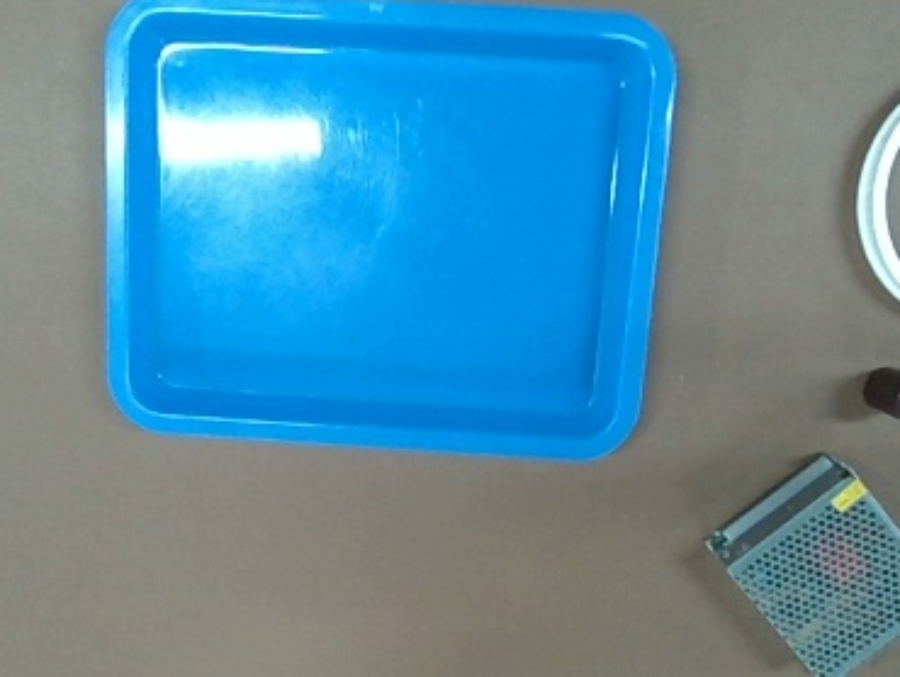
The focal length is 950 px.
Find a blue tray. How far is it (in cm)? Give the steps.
Position in the image: (392, 8)
Endpoints: (104, 210), (660, 239)
Size in the image = √((660 - 104)² + (239 - 210)²) = 557 px
True size ≈ 33.7 cm
Depth = focal length × true size / size in the image = 950 × 33.7 / 557 = 57.5 cm
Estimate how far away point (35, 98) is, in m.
0.582
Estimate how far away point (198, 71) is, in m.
0.575
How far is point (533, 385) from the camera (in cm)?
61.2
